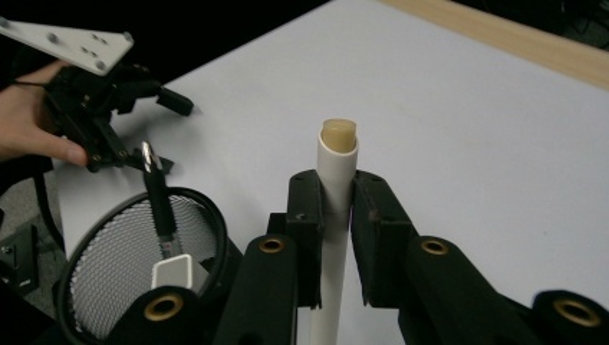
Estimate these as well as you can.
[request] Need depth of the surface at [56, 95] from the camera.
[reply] about 28.4 cm
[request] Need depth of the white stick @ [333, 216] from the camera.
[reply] about 10.1 cm
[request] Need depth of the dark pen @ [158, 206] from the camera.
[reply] about 17.5 cm
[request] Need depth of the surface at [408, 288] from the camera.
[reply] about 7.1 cm
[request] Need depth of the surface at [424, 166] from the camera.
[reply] about 28.5 cm
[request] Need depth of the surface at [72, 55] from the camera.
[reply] about 25.3 cm
